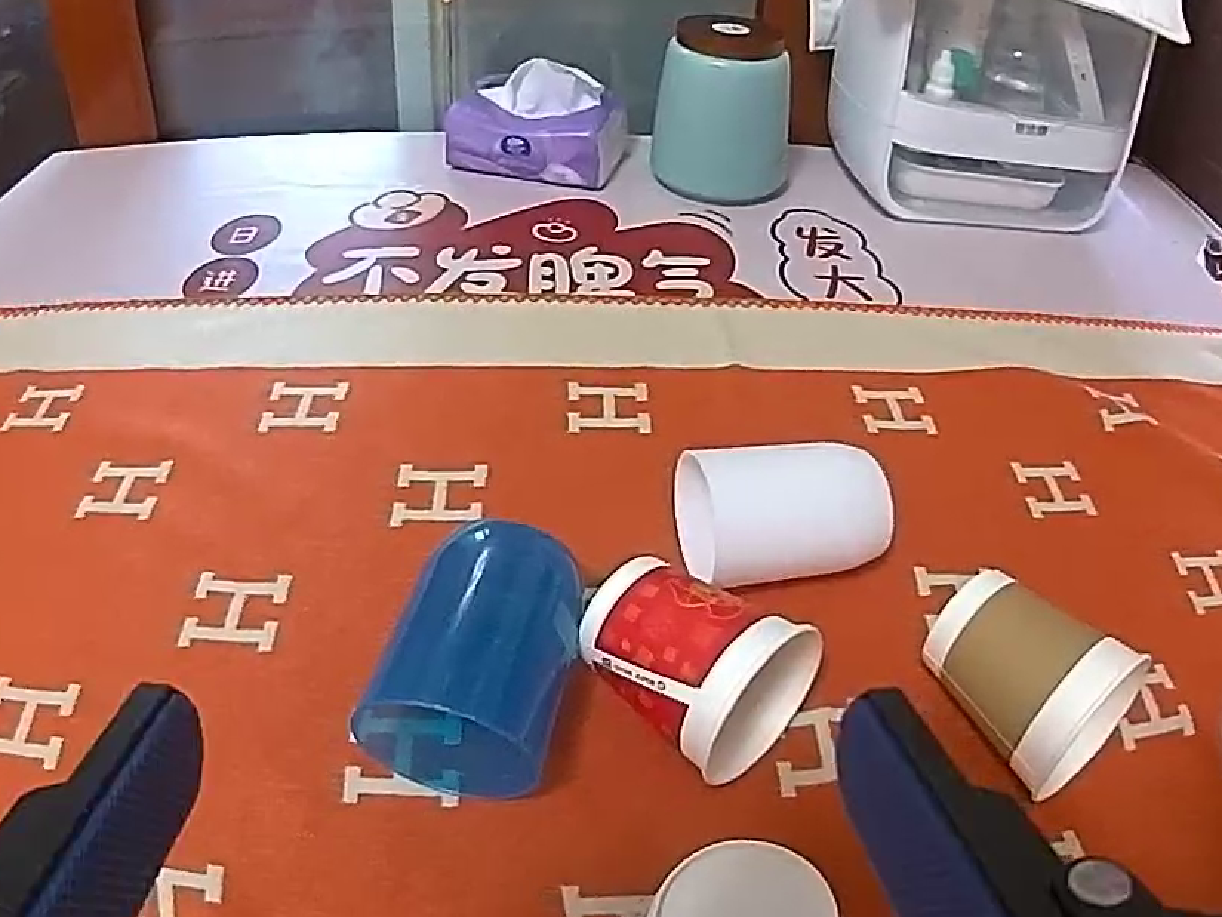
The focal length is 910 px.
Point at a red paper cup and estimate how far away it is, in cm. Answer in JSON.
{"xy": [723, 679], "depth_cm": 31.9}
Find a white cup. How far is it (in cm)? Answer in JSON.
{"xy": [788, 511], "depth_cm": 40.3}
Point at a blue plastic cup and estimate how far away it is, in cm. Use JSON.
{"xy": [459, 705], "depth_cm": 31.5}
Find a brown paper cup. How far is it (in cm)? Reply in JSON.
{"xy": [1044, 685], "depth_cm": 31.5}
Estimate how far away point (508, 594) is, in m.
0.358
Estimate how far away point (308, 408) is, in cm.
53.5
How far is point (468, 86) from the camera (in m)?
0.881
